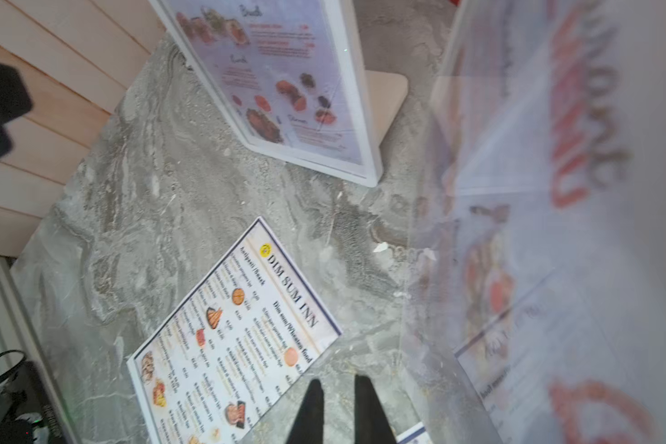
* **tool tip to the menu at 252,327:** 8.4 inches.
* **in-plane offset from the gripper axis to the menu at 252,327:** Left 3.4 inches, then down 4.8 inches.
